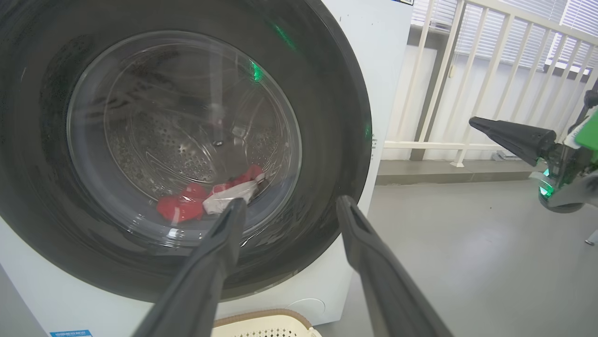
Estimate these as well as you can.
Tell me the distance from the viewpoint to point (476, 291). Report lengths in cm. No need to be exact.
About 67 centimeters

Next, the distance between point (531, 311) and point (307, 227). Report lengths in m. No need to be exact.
About 0.79 meters

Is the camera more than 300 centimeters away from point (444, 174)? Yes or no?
No

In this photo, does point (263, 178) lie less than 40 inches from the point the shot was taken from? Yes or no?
Yes

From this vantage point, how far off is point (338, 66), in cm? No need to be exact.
About 27 centimeters

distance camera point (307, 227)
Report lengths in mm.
About 358 millimeters

